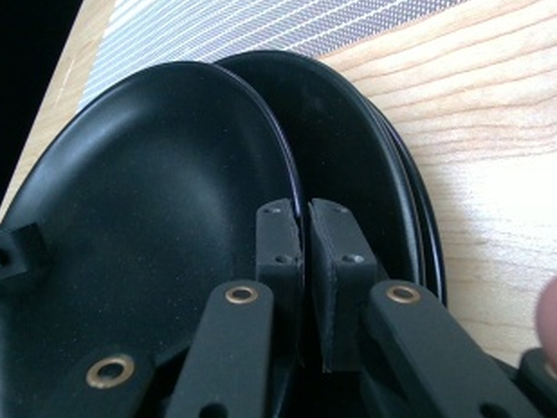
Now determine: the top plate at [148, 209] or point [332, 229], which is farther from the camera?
top plate at [148, 209]
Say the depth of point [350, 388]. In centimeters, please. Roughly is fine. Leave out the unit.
9
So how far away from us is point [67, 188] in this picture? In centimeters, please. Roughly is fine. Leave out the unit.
23
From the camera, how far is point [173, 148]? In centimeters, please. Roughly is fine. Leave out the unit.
20
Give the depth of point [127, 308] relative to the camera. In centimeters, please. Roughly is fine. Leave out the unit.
19
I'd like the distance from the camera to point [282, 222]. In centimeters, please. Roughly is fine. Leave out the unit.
9
